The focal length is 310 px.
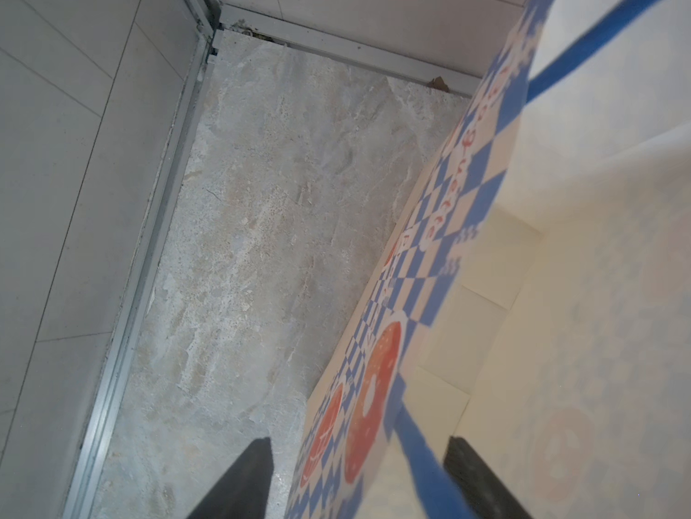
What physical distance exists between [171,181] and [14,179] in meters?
0.125

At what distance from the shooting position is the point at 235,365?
33.5 cm

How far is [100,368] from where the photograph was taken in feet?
1.224

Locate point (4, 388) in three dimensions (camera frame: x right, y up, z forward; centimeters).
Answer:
(-29.8, -10.6, 28.5)

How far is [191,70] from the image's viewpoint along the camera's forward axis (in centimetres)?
37.7

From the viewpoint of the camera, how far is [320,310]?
334 mm

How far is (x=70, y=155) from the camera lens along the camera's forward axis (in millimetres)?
293

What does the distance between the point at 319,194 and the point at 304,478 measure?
252 mm

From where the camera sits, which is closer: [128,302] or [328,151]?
[328,151]

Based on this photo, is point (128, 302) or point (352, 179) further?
point (128, 302)

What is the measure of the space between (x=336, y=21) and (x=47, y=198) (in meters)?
0.323

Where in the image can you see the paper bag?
(601, 293)

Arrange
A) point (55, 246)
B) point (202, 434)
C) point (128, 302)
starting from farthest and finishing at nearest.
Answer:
point (128, 302) → point (202, 434) → point (55, 246)

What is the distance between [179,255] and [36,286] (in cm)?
11.4

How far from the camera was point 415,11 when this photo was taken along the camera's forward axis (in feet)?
1.089

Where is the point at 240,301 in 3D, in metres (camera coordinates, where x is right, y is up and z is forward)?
(-0.112, -0.043, 0.339)

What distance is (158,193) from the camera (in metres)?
0.372

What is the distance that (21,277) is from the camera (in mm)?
278
